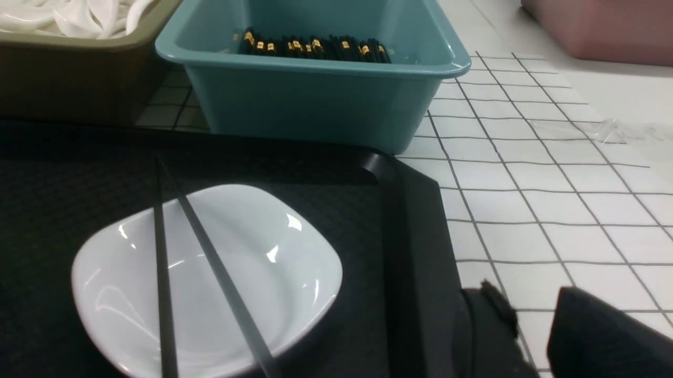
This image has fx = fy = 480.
Operator: Estimate the true distance between the point at <416, 136> and the point at <106, 147>.
(1) 0.263 meters
(2) 0.169 meters
(3) 0.410 meters
Robot: 1
Operator: The point at <106, 147> is how far from the camera?
(1) 0.387 meters
(2) 1.003 meters
(3) 1.615 meters
(4) 0.623 meters
Robot: 1
Operator: Depth check: is the point at <535, 327> in front of the point at <9, 157> from the camera's point of view?
(1) No
(2) Yes
Robot: 2
Operator: How far are the point at <414, 357> and the point at <535, 327> from each other?
(1) 0.168 meters
(2) 0.092 meters
Robot: 2
Operator: How far is the point at <458, 338> from me, looking through this camera?
(1) 0.092 meters
(2) 0.052 meters
Robot: 1
Operator: Need the closer of the point at <414, 357> and the point at <416, 136> to the camera.
(1) the point at <414, 357>
(2) the point at <416, 136>
Robot: 1
